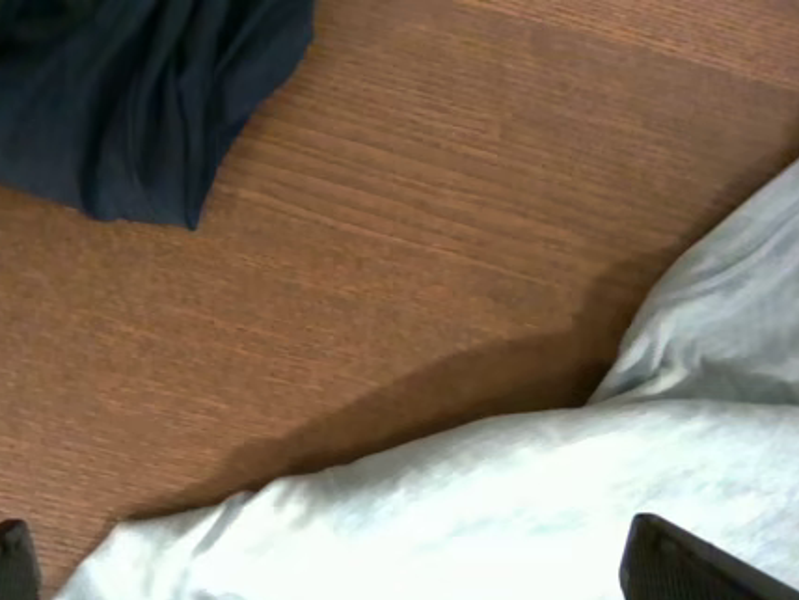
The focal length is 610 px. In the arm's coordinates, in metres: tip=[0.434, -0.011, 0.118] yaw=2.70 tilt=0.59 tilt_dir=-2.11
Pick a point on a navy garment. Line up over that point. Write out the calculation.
Navy garment: pixel (86, 99)
Going straight down, the gripper lands at: (309, 473)
Gap right in the image: about -0.074 m
Gap up in the image: about 0.122 m
Image right, in the arm's axes = (cos(yaw), sin(yaw)) = (cos(2.70), sin(2.70)) = (-0.904, 0.427)
Image up, in the arm's axes = (-sin(yaw), cos(yaw)) = (-0.427, -0.904)
Move = gap right * image right + gap up * image up = -0.074 * (-0.904, 0.427) + 0.122 * (-0.427, -0.904) = (0.015, -0.142) m
Target = tip + move = (0.434, -0.011) + (0.015, -0.142) = (0.449, -0.153) m
Distance to move = sqrt(0.015^2 + (-0.142)^2) = 0.143 m
Lined up before the move (within 0.02 m)? 0.143 >= 0.02, so no
